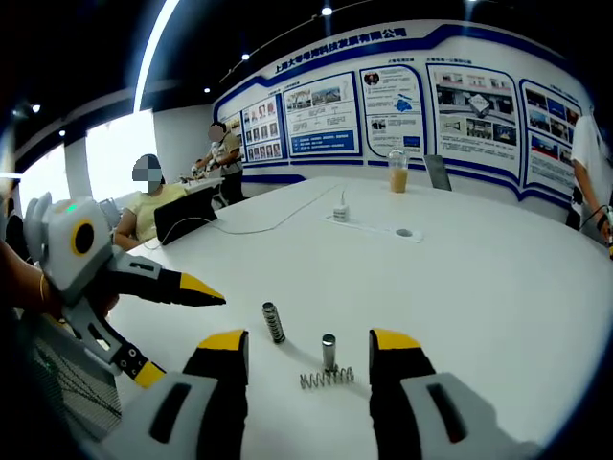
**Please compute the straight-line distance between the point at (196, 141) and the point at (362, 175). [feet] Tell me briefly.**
About 12.7 ft apart.

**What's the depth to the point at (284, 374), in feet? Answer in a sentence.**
Its depth is about 0.6 ft.

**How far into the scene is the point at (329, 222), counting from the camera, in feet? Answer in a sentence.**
The point at (329, 222) sits about 1.7 ft away.

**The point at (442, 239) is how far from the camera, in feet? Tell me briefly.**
1.3 ft from the camera.

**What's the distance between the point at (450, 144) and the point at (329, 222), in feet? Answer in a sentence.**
My estimate is 6.0 ft.

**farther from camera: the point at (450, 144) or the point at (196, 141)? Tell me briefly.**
Farther: the point at (196, 141)

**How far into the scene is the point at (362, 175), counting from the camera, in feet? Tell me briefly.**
Roughly 7.5 ft.

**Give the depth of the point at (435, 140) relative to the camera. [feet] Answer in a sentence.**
The point at (435, 140) sits about 5.1 ft away.

